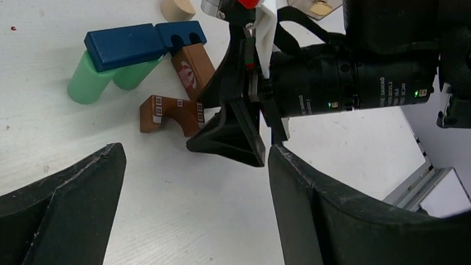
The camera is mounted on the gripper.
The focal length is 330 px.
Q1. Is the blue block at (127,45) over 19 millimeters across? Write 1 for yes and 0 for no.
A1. 1

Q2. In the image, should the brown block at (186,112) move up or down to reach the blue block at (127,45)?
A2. Up.

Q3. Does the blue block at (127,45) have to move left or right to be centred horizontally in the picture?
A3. Right.

